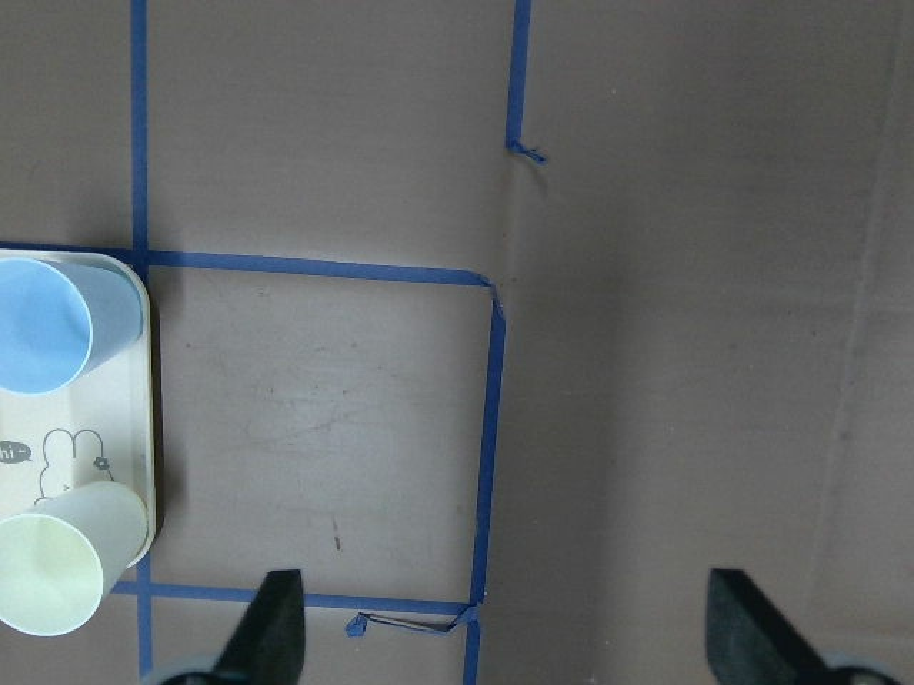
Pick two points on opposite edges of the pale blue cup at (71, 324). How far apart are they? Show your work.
Actual size ≈ 7.2 cm
Opposite edges: (71, 264), (71, 381)
Size in the image = 381 - 264 = 117 px
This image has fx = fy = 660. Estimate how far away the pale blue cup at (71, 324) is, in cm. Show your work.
Depth = focal length × actual size / size in the image = 660 × 7.2 / 117 = 40.6 cm
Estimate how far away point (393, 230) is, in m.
0.437
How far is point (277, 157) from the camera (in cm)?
43.0
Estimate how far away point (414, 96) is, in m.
0.423
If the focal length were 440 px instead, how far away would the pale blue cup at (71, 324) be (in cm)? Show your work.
Depth = focal length × actual size / size in the image = 440 × 7.2 / 117 = 27.1 cm
